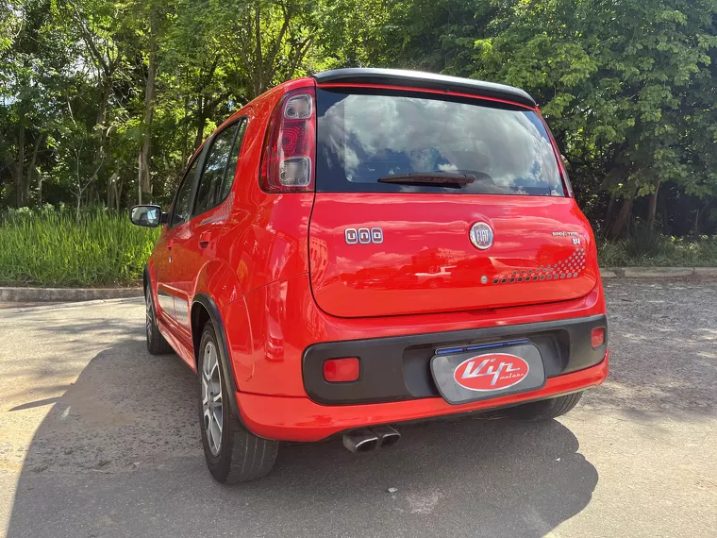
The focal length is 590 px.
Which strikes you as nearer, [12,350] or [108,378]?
[108,378]

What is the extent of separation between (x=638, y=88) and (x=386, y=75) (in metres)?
10.4

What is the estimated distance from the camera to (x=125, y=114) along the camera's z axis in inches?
703

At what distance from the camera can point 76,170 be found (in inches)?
779

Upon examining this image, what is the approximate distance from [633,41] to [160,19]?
34.2 ft

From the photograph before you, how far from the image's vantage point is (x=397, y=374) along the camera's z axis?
2.29 metres

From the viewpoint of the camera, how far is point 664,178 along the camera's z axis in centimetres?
1087

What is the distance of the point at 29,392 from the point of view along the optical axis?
163 inches

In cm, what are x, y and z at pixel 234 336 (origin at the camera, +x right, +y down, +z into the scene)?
(-52, 28, 249)

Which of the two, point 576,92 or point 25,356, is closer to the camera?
point 25,356

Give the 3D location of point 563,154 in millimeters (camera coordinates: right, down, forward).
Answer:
(4660, -2603, 13367)

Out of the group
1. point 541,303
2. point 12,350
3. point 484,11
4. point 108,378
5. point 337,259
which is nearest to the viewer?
point 337,259

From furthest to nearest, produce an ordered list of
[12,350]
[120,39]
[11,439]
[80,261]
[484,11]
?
[120,39], [484,11], [80,261], [12,350], [11,439]

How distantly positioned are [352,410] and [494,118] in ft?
5.11

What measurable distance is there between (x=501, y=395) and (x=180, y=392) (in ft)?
8.26

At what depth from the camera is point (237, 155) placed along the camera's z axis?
296cm

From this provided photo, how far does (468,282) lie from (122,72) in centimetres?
2001

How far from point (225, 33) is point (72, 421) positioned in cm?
1197

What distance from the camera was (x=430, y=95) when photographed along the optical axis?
2.69m

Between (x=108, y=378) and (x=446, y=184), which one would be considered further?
(x=108, y=378)

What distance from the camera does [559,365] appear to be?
2639 mm

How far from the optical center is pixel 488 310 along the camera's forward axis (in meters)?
2.53

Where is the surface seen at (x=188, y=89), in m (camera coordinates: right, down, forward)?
(-4.89, -5.16, 16.89)
